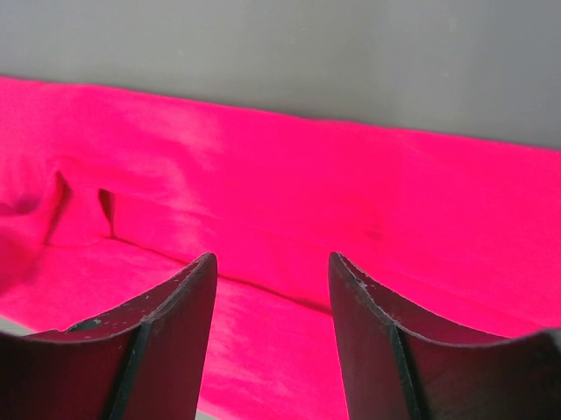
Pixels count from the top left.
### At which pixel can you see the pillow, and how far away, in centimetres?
Can't see any pillow

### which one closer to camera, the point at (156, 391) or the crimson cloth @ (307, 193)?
The point at (156, 391)

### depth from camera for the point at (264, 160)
23.1 cm

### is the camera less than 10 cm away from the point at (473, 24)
No

